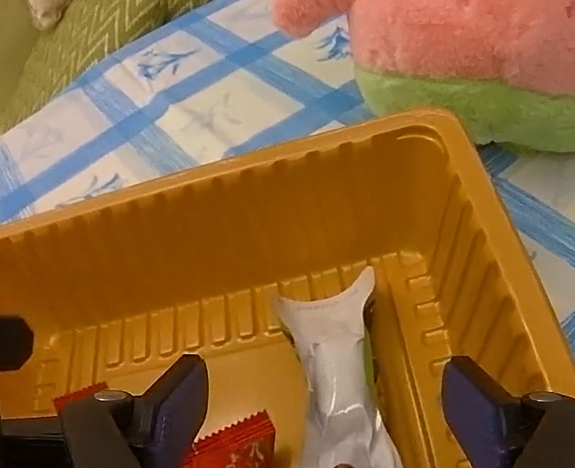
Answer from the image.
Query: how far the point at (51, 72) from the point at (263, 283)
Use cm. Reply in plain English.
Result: The estimated distance from the point at (263, 283) to the point at (51, 72) is 83.7 centimeters.
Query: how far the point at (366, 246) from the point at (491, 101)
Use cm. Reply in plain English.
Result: The estimated distance from the point at (491, 101) to the point at (366, 246) is 9.5 centimeters.
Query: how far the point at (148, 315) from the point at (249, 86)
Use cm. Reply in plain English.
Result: The estimated distance from the point at (249, 86) to the point at (148, 315) is 21.1 centimeters.
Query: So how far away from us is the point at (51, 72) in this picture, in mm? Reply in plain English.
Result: The distance from the camera to the point at (51, 72) is 988 millimeters.
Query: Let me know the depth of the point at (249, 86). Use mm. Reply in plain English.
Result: The point at (249, 86) appears at a camera distance of 461 millimeters.
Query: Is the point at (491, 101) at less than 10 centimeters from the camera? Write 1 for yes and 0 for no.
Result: 0
